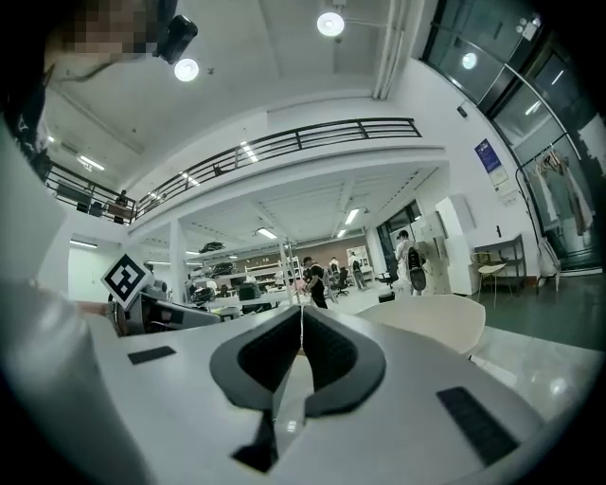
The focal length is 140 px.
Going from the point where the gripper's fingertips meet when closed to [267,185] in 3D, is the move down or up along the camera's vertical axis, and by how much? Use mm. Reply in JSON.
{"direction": "up", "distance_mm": 802}

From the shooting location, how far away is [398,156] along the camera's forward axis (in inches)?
69.62

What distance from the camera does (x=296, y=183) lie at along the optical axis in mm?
1979

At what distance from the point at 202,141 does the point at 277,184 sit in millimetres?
3113

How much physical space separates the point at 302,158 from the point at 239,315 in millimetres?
2623

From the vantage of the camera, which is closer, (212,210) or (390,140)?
(390,140)

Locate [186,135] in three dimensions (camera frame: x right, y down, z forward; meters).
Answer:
(-3.009, -2.593, 2.534)

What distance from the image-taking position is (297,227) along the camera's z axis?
4.614 m

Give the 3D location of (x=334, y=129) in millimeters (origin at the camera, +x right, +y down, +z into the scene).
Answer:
(560, -1983, 2214)

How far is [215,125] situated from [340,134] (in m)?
2.960

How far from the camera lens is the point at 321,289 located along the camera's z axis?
107.12 inches

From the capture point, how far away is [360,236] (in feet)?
18.810

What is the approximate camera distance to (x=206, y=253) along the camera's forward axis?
6.706 ft

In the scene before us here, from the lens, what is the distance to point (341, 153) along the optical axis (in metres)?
1.850

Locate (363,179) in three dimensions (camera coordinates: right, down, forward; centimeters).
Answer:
(116.9, -115.1, 259.5)

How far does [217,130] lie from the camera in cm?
271.6

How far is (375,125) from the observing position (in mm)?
2127

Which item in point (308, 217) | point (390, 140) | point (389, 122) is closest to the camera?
point (390, 140)

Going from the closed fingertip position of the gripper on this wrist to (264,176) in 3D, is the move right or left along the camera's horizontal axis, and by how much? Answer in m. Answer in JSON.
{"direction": "left", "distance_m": 0.575}

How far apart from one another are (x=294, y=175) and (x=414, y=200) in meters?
3.322

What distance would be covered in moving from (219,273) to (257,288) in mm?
674

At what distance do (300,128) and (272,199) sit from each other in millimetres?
1469

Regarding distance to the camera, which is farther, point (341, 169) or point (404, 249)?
point (404, 249)

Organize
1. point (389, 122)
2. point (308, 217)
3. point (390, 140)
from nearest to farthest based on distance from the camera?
point (390, 140), point (389, 122), point (308, 217)

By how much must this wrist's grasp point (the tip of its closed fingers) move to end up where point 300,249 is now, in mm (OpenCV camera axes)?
(-139, 452, 5828)

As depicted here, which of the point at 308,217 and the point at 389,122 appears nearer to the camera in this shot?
the point at 389,122

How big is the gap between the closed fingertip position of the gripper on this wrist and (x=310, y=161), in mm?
2159
